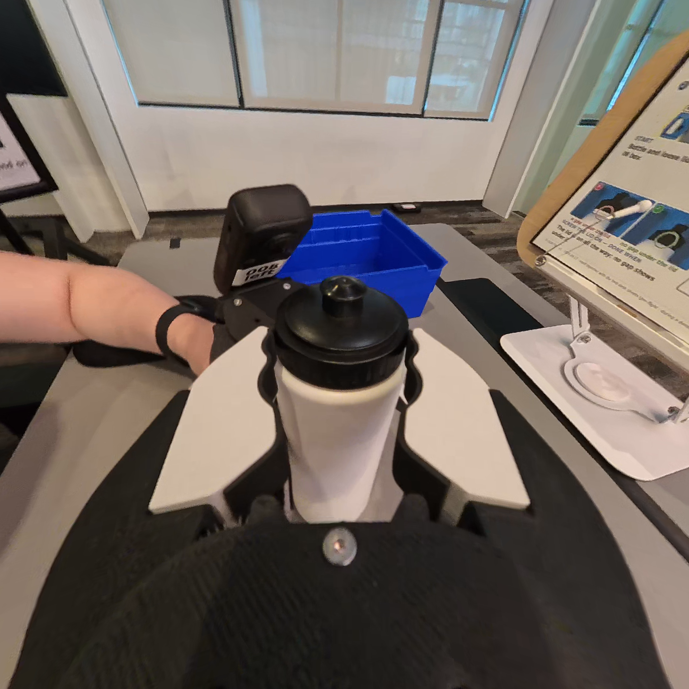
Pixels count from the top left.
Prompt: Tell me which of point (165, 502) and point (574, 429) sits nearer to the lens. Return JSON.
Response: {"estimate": "point (165, 502)"}

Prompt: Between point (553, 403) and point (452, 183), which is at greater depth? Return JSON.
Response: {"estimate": "point (452, 183)"}

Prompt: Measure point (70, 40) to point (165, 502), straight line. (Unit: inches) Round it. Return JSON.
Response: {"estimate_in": 113}

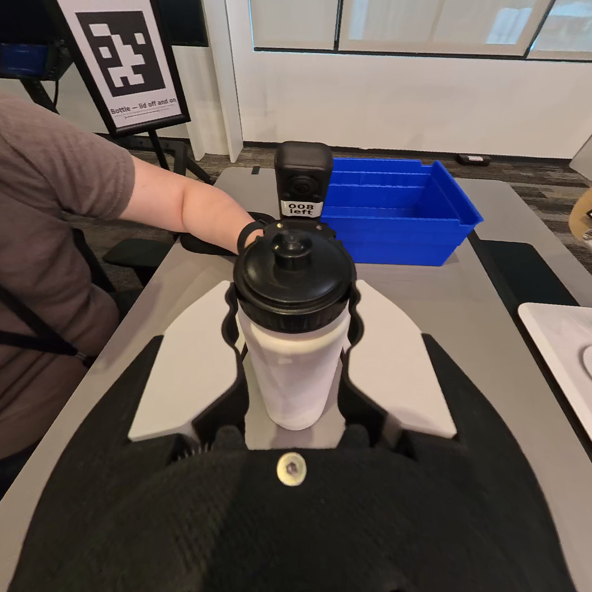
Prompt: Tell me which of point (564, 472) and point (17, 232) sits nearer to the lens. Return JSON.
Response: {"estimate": "point (564, 472)"}

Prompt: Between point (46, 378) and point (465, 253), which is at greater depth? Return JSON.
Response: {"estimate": "point (465, 253)"}

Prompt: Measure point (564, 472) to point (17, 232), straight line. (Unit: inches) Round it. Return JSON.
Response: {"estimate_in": 26}

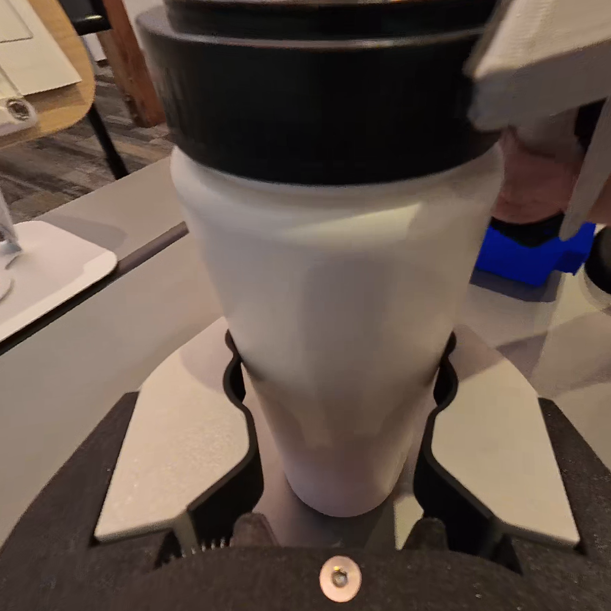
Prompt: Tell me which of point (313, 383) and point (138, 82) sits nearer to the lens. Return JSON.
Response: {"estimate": "point (313, 383)"}

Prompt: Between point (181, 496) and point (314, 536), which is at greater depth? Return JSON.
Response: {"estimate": "point (314, 536)"}

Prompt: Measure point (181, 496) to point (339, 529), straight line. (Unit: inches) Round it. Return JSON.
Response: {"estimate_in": 6}

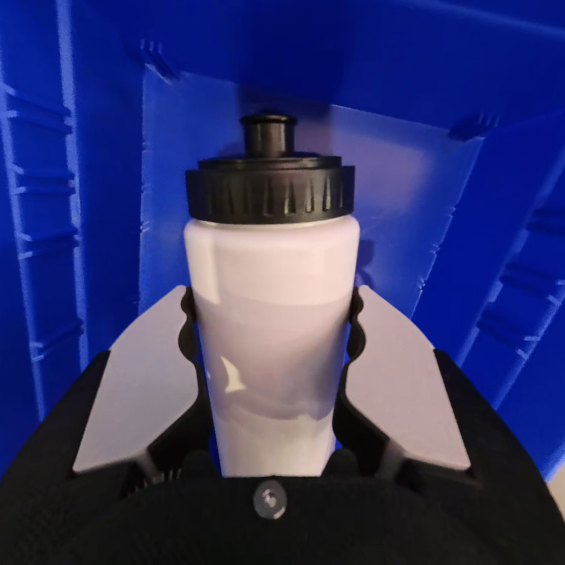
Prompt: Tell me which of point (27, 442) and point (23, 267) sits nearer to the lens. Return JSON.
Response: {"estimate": "point (27, 442)"}

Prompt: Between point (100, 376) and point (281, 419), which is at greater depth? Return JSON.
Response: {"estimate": "point (281, 419)"}

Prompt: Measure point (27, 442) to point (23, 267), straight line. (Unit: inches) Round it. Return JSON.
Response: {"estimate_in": 3}

